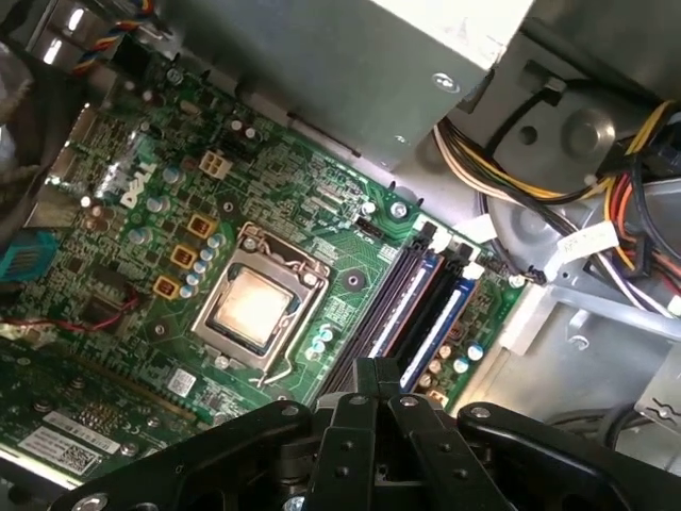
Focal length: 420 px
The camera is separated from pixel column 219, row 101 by 213 mm.
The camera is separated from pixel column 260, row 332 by 219 mm.
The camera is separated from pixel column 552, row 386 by 244 mm.
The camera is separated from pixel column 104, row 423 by 185 mm.
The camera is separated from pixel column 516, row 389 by 244 mm.
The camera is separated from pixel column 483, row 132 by 224 mm.
